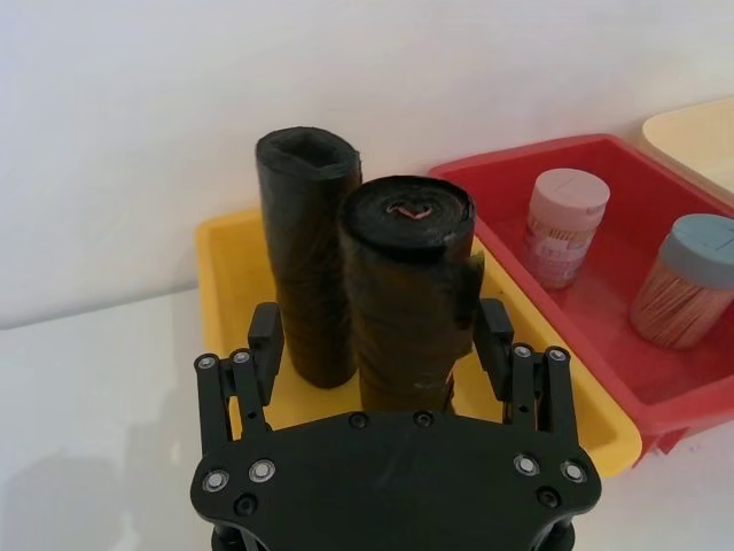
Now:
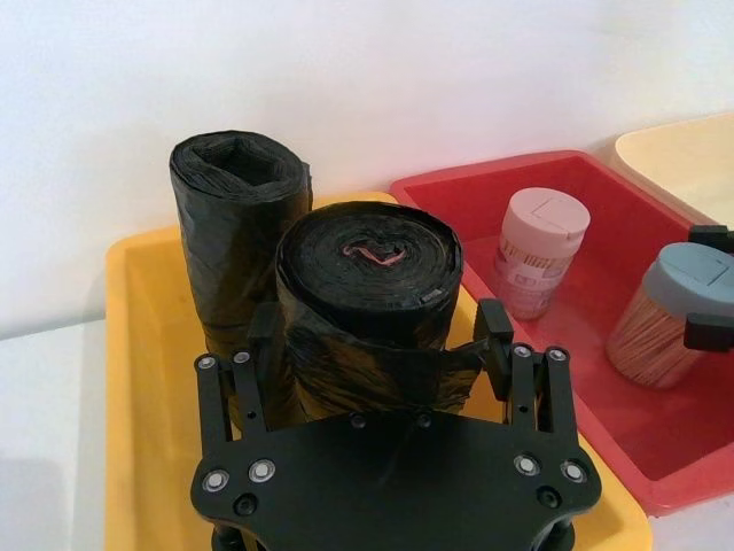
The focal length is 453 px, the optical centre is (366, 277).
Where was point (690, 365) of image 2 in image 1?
[708, 326]
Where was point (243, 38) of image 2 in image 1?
[302, 50]
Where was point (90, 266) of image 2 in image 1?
[178, 244]
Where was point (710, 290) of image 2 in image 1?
[718, 254]
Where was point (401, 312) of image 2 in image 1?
[428, 248]
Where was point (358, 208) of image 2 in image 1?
[397, 180]
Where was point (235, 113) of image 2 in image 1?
[296, 112]
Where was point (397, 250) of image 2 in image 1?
[425, 208]
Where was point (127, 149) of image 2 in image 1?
[211, 146]
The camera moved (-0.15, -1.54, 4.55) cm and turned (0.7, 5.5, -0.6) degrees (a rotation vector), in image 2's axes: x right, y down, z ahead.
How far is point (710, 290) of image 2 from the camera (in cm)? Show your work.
In image 1: (718, 254)
Lens distortion: small
With the camera's turn undone = (718, 254) rotated by (-0.7, -5.5, 0.6) degrees = (653, 264)
Disparity in x = 653 − 710 = -57 px
Pixels from centre = 653 − 366 = 287 px
Depth = (focal length × move right − pixels from centre × move ahead) / disparity = (453 × (-0.15) − 287 × 4.55) / (-57) = (-67.95 − 1305.85) / (-57) = -1373.8 / (-57) = 24.1 cm
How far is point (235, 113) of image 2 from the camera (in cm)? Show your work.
In image 1: (296, 112)
Lens distortion: small
With the camera's turn undone = (296, 112) rotated by (-0.7, -5.5, 0.6) degrees = (253, 114)
Disparity in x = 253 − 235 = 18 px
Pixels from centre = 253 − 366 = -113 px
Depth = (focal length × move right − pixels from centre × move ahead) / disparity = (453 × (-0.15) − (-113) × 4.55) / 18 = (-67.95 − (-514.15)) / 18 = 446.2 / 18 = 24.8 cm
